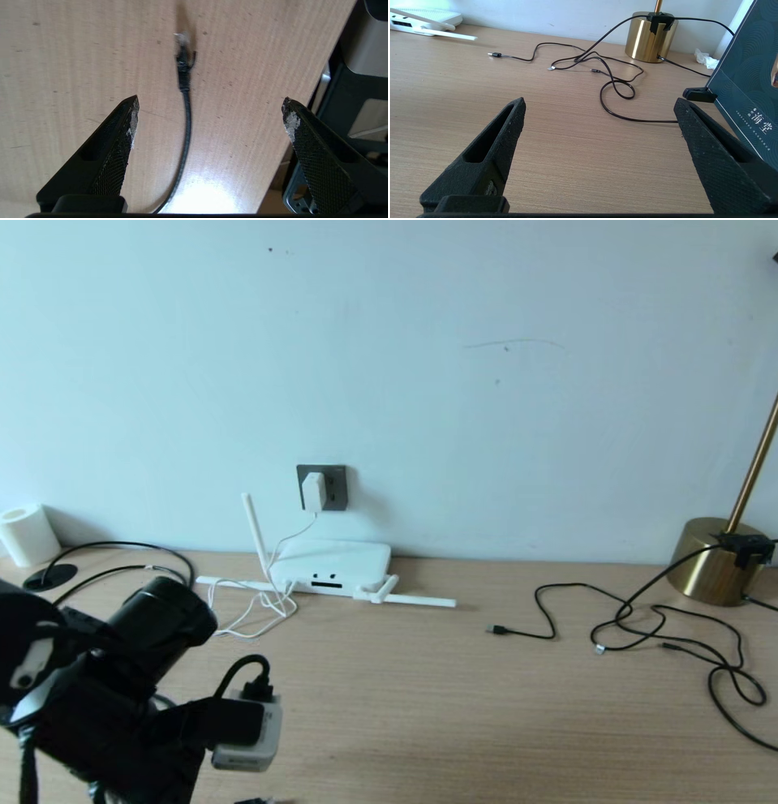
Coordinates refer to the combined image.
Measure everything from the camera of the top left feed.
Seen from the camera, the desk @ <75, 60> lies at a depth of seven inches.
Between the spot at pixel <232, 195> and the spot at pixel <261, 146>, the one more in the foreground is the spot at pixel <261, 146>.
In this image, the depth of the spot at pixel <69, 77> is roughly seven inches.
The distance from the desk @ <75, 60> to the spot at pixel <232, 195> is eight inches.
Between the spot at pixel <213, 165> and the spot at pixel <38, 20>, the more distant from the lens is the spot at pixel <213, 165>.
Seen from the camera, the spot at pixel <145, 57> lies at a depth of six inches.
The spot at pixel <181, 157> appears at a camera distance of eight inches.
